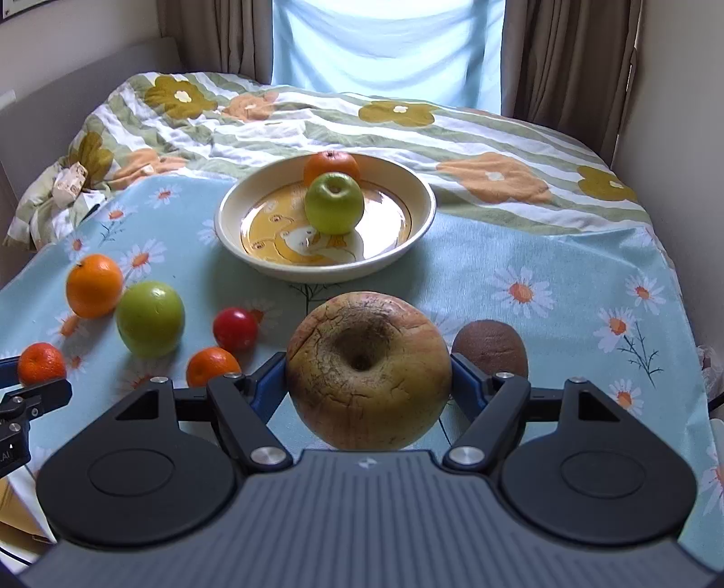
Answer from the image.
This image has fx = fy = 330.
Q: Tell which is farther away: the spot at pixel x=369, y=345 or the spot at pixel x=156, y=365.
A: spot at pixel x=156, y=365
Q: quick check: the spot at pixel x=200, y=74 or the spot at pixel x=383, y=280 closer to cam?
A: spot at pixel x=383, y=280
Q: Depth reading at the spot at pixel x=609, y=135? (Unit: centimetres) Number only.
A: 102
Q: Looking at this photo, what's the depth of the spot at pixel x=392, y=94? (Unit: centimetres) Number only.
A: 142
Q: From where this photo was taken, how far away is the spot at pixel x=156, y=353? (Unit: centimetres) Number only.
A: 20
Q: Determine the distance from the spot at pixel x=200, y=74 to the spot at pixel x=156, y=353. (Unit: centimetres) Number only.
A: 154
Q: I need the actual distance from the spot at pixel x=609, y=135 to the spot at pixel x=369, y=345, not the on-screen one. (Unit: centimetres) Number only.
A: 148
